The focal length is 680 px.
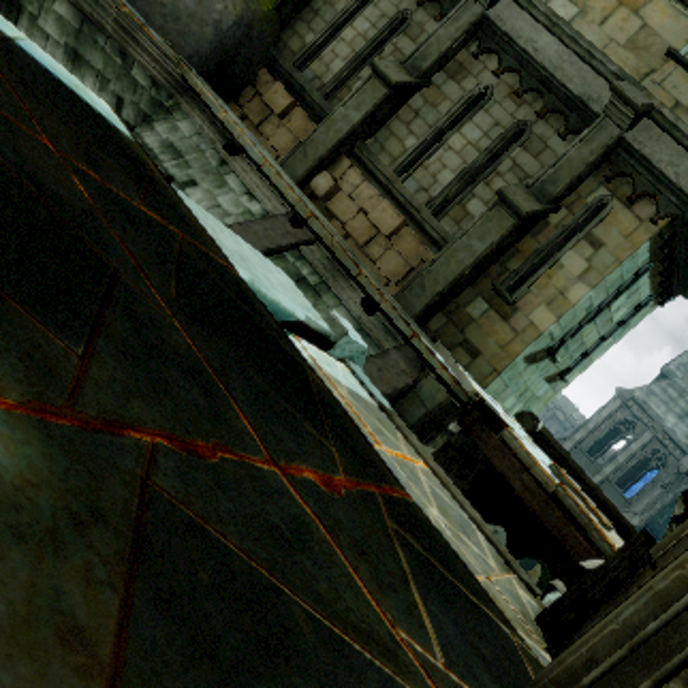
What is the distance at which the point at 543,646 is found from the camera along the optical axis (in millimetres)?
3591

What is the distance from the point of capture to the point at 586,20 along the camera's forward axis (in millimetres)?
11705

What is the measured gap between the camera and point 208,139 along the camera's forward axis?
1200 centimetres

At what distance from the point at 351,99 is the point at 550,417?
60.9 metres

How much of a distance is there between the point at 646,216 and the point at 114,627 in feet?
36.8

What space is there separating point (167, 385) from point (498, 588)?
3.05 m

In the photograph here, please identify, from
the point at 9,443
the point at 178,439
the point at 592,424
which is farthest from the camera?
the point at 592,424

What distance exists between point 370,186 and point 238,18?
3.78 metres

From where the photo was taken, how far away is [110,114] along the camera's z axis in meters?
3.14

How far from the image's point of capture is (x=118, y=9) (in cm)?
1155

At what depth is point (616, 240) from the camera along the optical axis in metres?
10.6

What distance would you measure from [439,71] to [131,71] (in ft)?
16.6

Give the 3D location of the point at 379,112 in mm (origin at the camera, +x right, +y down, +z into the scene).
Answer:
(716, -3993, 12773)

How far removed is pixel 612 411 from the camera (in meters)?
48.1

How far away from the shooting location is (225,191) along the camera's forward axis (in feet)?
37.1

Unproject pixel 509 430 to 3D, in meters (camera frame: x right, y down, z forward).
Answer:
(2.19, 1.15, 8.73)

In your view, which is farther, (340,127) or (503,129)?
(340,127)

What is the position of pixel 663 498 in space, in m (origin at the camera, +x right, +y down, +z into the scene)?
(22.96, 11.06, 45.35)

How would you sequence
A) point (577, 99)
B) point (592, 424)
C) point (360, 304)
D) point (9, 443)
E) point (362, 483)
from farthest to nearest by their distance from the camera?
point (592, 424) → point (577, 99) → point (360, 304) → point (362, 483) → point (9, 443)

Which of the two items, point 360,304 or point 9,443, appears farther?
point 360,304

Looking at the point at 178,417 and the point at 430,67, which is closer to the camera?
the point at 178,417

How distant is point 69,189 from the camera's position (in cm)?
185

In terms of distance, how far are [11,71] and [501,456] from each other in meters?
7.38
